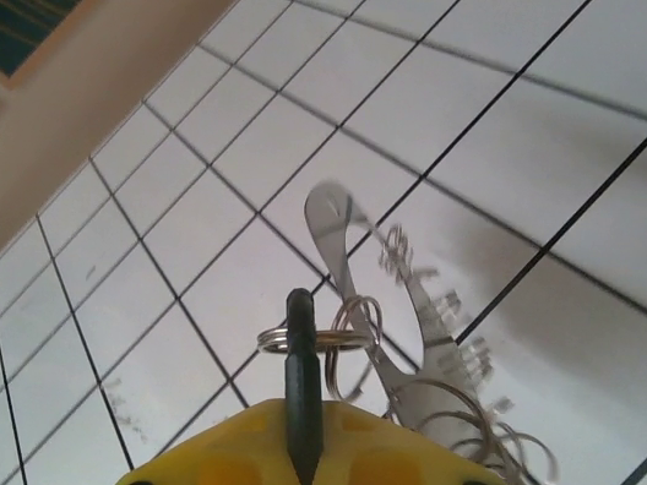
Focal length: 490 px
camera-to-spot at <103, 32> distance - 589 millimeters
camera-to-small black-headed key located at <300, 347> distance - 69 millimeters
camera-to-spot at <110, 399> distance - 388 millimeters
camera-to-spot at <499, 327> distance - 277 millimeters
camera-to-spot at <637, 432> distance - 227 millimeters
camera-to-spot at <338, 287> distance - 337 millimeters
